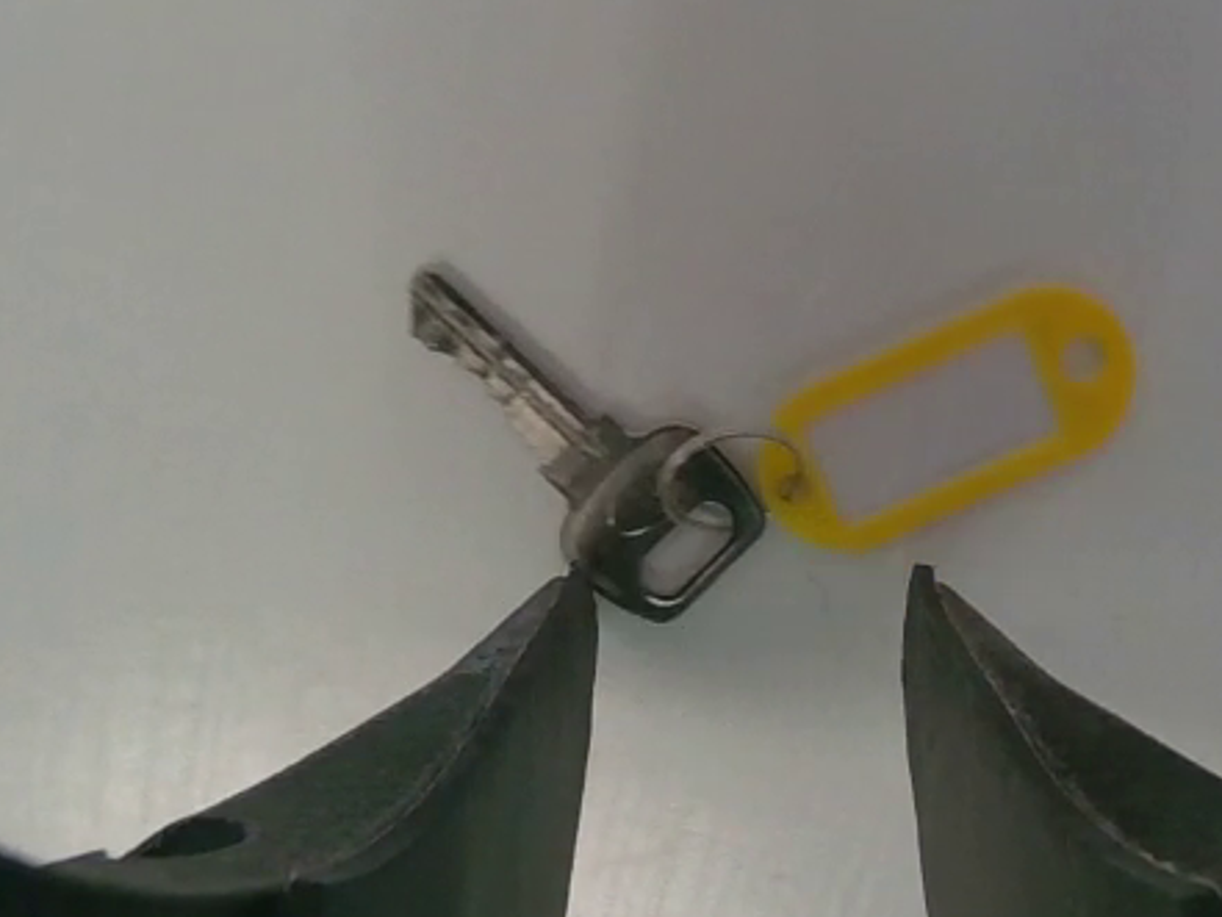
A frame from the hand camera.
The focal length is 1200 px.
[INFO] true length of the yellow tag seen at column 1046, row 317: 0.050 m
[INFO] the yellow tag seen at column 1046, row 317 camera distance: 0.151 m
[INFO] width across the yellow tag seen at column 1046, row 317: 0.023 m
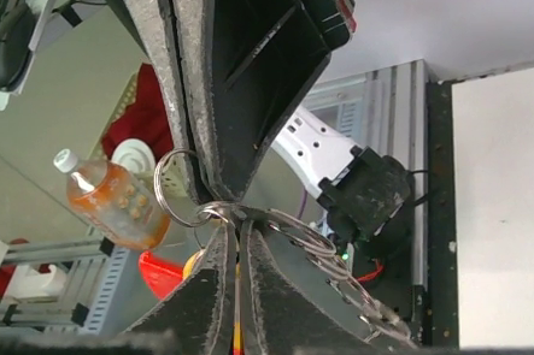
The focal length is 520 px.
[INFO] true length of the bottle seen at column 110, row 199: 0.197 m
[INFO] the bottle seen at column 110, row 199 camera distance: 0.724 m
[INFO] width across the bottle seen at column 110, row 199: 0.090 m
